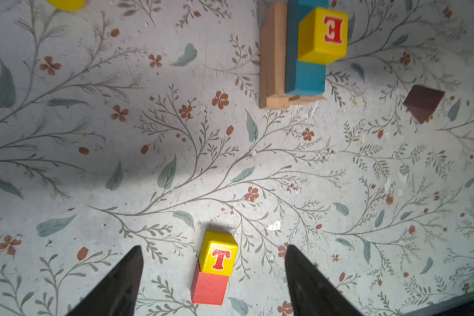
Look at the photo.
Q1. How far forward until the jaws are level with the red cube at pixel 208,286?
[1] 2.0 centimetres
[2] 4.3 centimetres
A1. 2

Q2. Should the TCP slide left or right to align with the yellow cube at pixel 323,28?
[1] left
[2] right
A2. 2

Q3. I need to point straight at the red cube at pixel 208,286. How much left/right, how much up/down?
[1] left by 0.3 centimetres, then down by 10.0 centimetres
[2] left by 0.3 centimetres, then up by 10.0 centimetres
A3. 1

Q4. Give the depth of the yellow cube at pixel 323,28 relative to the camera.
[1] 13.4 centimetres
[2] 22.4 centimetres
A4. 1

